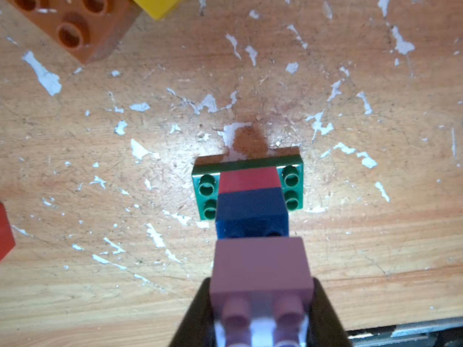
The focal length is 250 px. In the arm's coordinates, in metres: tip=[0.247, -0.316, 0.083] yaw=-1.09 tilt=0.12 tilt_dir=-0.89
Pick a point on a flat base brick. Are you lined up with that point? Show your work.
Flat base brick: pixel (291, 183)
Where the gripper would land: (257, 289)
Offset right in the picture ≈ 0.025 m
Offset up in the picture ≈ 0.009 m
Picture right, in the arm's axes = (cos(yaw), sin(yaw)) = (cos(-1.09), sin(-1.09)) = (0.462, -0.887)
Picture up, in the arm's axes = (-sin(yaw), cos(yaw)) = (0.887, 0.462)
Move = offset right × picture right + offset up × picture up = 0.025 × (0.462, -0.887) + 0.009 × (0.887, 0.462) = (0.020, -0.018) m
Target = tip + move = (0.247, -0.316) + (0.020, -0.018) = (0.267, -0.334) m
Length of the move = √(0.020² + (-0.018)²) = 0.027 m
Lined up (within 0.02 m)? 0.027 ≥ 0.02, so no
